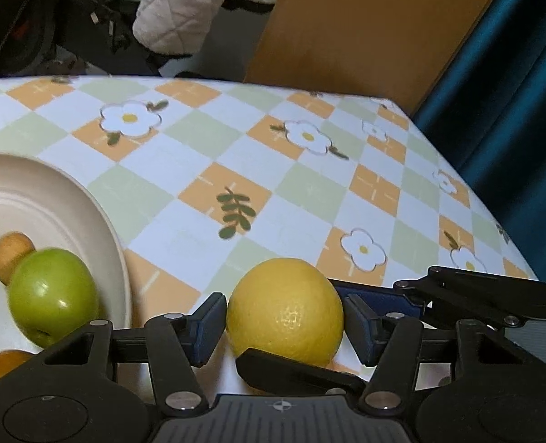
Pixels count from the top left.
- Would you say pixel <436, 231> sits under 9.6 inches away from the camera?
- No
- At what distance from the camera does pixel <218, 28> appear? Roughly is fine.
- ~36 inches
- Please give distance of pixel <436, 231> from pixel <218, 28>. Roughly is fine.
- ~36 inches
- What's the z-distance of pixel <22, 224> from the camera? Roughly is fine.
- ~6 inches
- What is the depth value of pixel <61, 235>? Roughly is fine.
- ~7 inches
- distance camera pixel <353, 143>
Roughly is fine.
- ~15 inches
